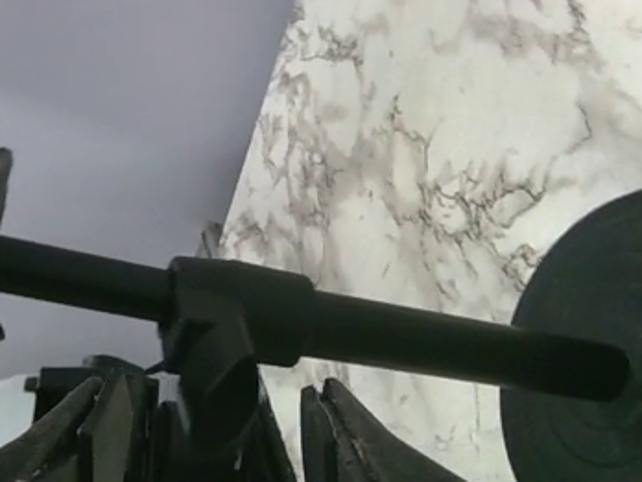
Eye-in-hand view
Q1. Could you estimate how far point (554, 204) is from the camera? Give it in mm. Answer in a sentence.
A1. The camera is separated from point (554, 204) by 275 mm.

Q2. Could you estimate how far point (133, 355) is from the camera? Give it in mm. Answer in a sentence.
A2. The camera is separated from point (133, 355) by 798 mm.

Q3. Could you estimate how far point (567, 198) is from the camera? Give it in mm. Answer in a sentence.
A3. The camera is separated from point (567, 198) by 268 mm.

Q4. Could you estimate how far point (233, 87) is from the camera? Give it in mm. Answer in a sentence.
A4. The camera is separated from point (233, 87) by 688 mm.

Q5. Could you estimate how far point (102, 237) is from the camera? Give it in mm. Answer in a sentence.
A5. The camera is separated from point (102, 237) by 724 mm.

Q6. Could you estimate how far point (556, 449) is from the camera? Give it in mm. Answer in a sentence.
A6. The camera is separated from point (556, 449) by 222 mm.

